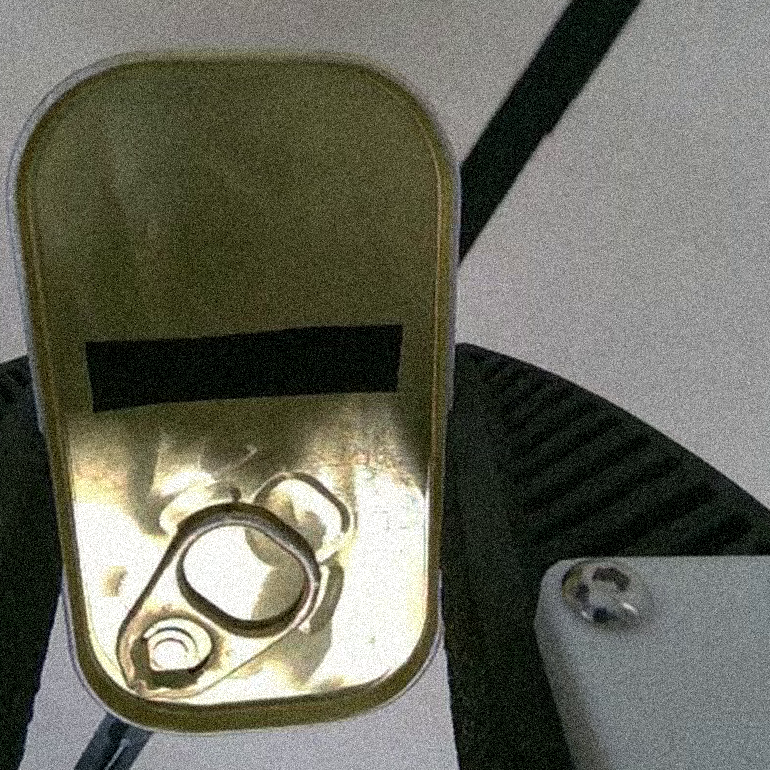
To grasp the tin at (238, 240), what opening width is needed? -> 2.2 inches.
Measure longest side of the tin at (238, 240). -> 3.7 inches.
